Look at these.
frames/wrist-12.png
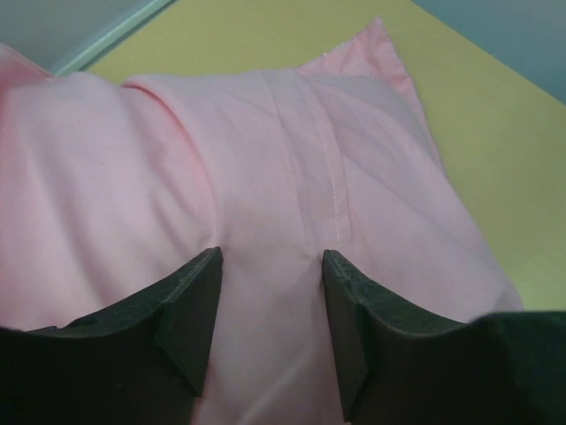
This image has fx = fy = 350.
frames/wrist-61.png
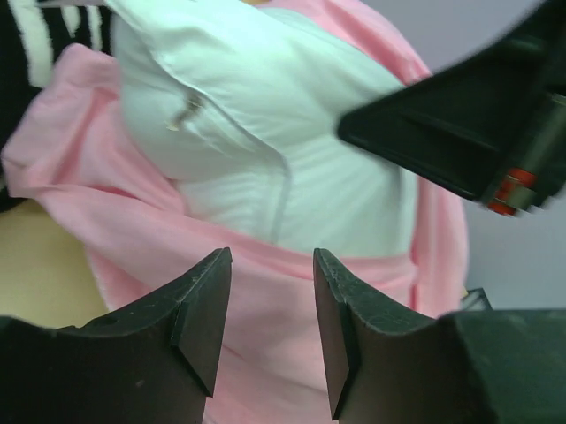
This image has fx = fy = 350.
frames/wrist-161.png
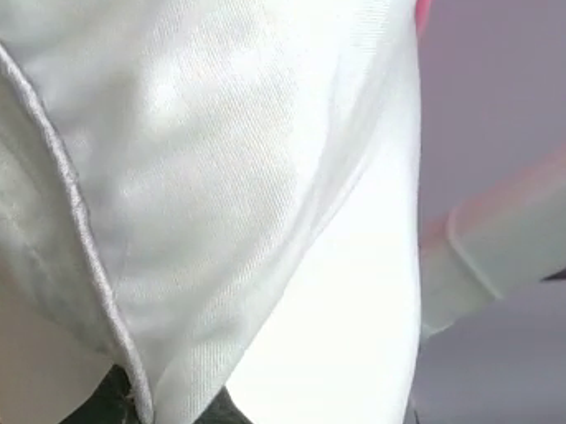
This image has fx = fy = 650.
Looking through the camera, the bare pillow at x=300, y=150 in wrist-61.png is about 18.7 cm away.
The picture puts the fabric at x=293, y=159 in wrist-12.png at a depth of 16.6 cm.
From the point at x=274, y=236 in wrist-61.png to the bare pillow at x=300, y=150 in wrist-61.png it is 4.9 cm.
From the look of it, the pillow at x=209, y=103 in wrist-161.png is 12.9 cm from the camera.
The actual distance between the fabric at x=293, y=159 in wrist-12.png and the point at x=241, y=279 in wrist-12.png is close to 6.2 cm.
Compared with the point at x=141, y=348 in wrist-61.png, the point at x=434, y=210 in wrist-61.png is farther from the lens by 20.6 cm.
